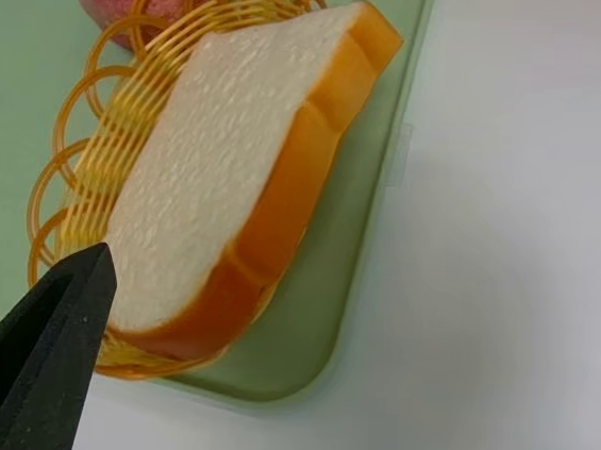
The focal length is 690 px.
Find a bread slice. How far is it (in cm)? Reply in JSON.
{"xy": [217, 198], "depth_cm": 23.2}
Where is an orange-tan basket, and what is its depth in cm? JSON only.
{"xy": [89, 164], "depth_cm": 29.3}
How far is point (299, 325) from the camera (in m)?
0.297
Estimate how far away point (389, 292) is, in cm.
29.3
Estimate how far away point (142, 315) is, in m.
0.233
